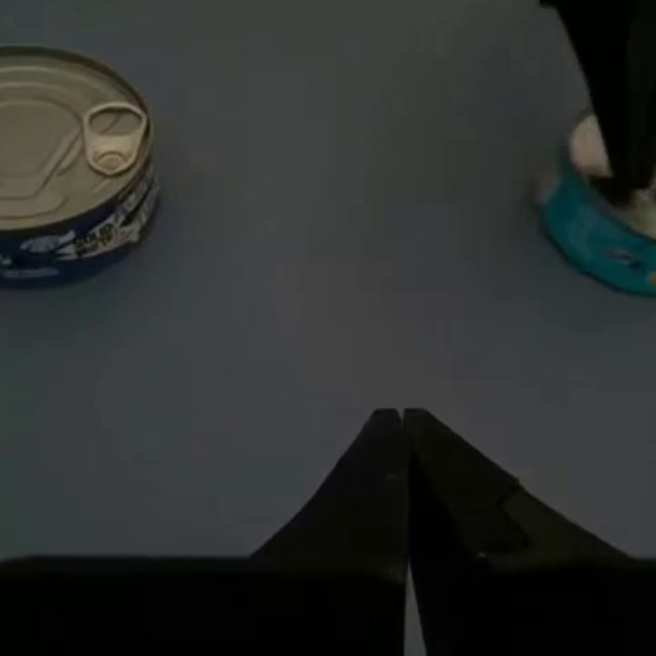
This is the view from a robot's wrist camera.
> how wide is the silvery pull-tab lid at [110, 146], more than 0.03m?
No.
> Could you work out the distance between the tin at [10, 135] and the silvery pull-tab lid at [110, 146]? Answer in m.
About 0.032m.
